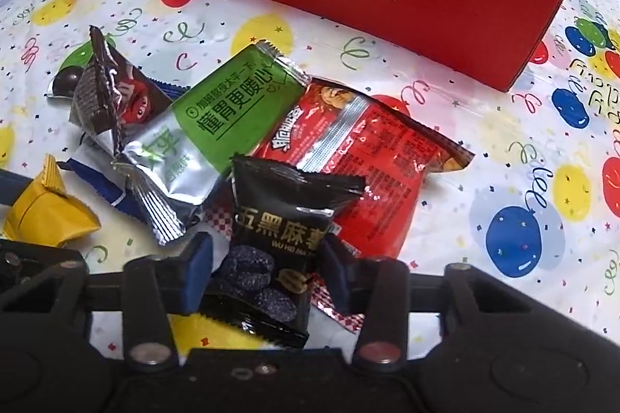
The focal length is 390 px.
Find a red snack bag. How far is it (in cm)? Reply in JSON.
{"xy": [340, 130], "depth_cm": 18.6}
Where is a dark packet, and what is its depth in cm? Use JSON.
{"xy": [285, 208], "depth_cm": 13.5}
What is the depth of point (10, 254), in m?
0.120
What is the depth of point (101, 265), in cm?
17.6
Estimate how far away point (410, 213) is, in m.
0.169
